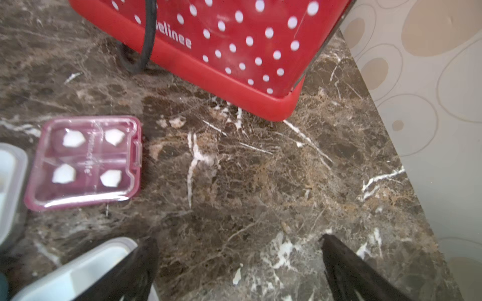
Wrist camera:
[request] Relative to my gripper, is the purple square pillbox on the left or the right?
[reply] My answer: left.
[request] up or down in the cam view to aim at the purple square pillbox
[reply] Needs to go up.
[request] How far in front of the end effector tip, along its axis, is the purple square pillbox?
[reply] 60mm.
